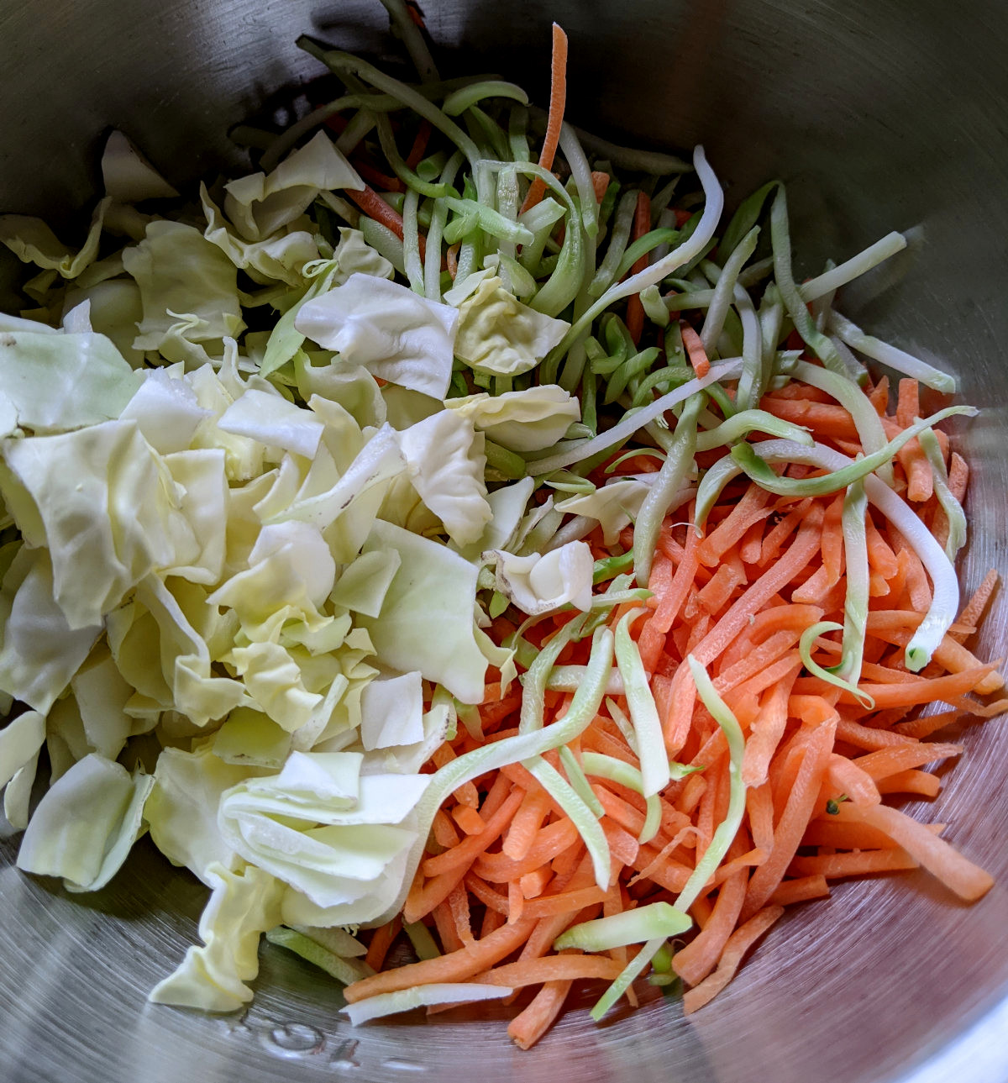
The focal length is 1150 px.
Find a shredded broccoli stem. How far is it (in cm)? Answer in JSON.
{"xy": [733, 786], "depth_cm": 21.9}
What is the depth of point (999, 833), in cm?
21.6
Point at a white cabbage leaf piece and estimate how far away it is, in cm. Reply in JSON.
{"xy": [326, 830], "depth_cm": 22.0}
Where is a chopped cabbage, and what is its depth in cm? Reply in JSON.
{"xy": [385, 332], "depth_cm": 24.3}
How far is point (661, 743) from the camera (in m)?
0.22
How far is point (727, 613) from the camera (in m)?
0.24
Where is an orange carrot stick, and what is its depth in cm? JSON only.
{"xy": [790, 819], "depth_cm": 22.1}
